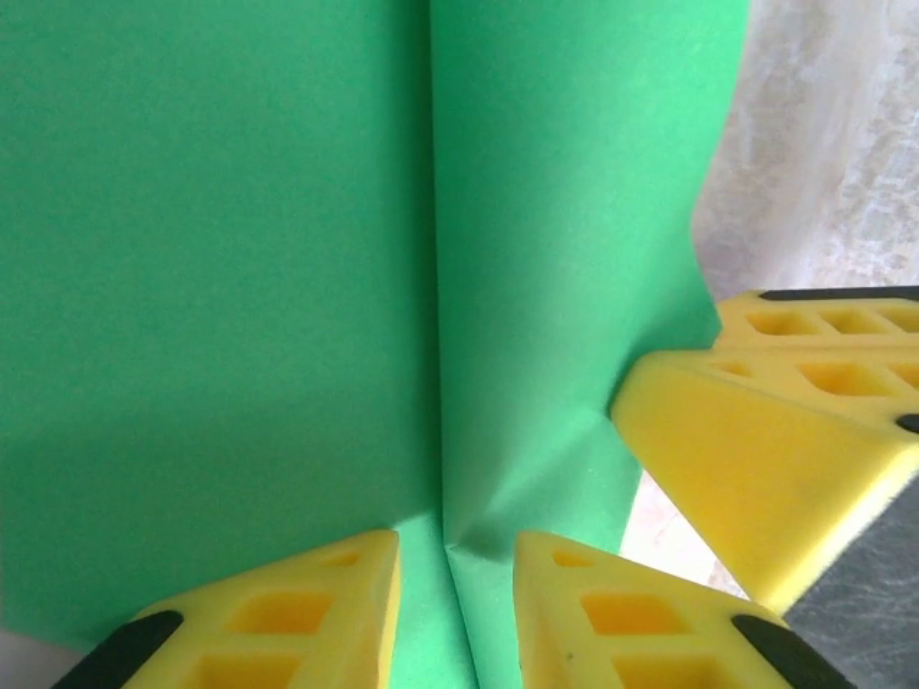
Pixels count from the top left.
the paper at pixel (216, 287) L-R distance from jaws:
0.026 meters left
